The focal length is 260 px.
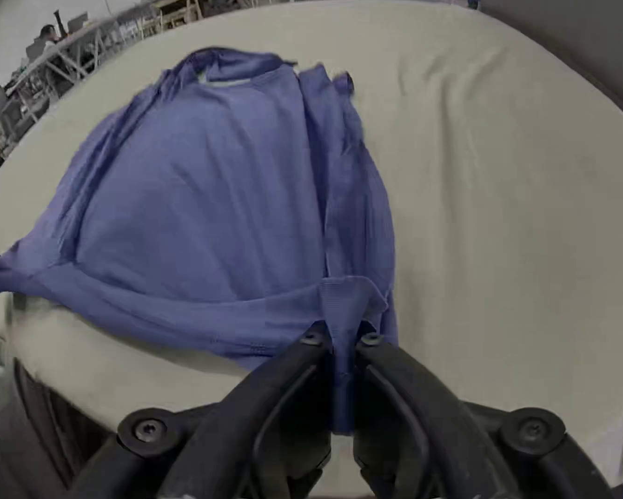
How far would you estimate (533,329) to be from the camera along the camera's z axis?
0.439ft

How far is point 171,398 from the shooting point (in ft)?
0.490

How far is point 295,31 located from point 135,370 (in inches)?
28.51

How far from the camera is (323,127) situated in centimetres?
24.0

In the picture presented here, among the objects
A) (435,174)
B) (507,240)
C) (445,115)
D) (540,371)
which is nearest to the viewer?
(540,371)

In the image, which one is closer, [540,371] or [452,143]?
[540,371]

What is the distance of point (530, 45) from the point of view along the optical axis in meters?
0.417

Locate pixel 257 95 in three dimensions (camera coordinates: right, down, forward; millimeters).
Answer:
(-63, -166, 253)

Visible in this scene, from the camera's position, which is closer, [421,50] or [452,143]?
[452,143]

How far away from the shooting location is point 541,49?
40.9cm

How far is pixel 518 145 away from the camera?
8.63 inches

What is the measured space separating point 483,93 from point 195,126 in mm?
395

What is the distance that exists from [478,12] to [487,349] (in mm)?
1325

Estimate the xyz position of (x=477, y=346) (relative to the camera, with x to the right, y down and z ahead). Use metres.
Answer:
(0.101, 0.065, 0.139)

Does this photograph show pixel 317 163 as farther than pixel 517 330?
Yes

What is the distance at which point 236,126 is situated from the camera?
25.3cm

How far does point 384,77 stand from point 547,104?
0.915 feet

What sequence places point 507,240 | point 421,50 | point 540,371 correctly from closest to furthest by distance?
1. point 540,371
2. point 507,240
3. point 421,50

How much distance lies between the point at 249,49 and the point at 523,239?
0.614m

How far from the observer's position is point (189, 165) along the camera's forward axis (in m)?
0.238

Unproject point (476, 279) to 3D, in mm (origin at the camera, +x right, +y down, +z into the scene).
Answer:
(114, 24, 161)

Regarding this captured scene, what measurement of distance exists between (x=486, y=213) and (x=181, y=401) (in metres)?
0.268

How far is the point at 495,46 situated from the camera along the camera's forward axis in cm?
39.8
